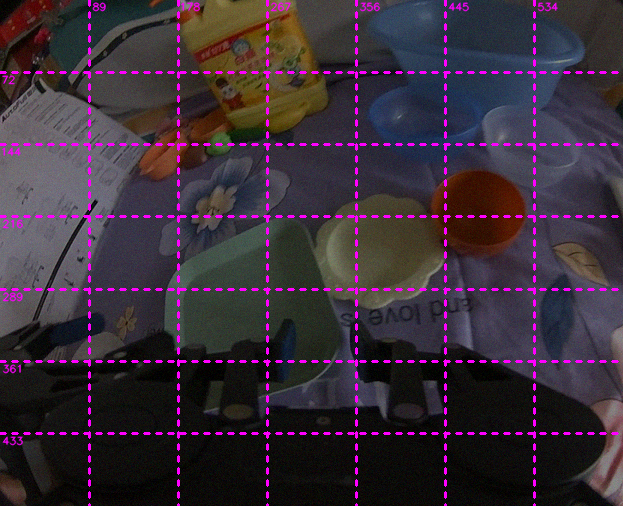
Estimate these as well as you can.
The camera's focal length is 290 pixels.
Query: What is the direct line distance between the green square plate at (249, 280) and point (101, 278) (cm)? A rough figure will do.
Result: 28
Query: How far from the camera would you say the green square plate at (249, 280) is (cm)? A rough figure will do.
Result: 23
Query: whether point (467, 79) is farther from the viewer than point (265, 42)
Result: No
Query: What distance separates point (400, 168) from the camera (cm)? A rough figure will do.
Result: 25
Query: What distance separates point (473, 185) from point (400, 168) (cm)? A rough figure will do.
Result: 8
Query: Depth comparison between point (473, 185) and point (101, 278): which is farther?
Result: point (101, 278)
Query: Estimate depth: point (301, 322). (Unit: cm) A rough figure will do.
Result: 19
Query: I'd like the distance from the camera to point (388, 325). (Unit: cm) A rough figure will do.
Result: 18
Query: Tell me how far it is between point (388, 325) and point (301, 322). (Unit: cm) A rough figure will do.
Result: 6
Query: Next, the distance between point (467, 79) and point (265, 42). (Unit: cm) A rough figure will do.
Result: 23
